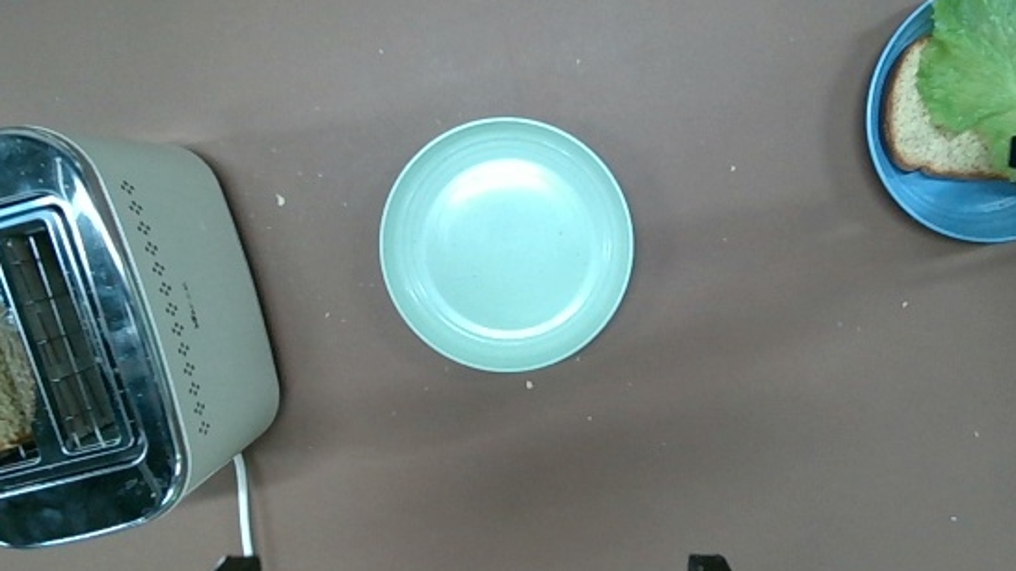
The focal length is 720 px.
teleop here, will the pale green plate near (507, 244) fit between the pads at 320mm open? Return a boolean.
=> True
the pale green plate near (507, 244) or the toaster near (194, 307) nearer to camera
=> The toaster
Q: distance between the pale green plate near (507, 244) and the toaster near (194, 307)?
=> Around 9.3in
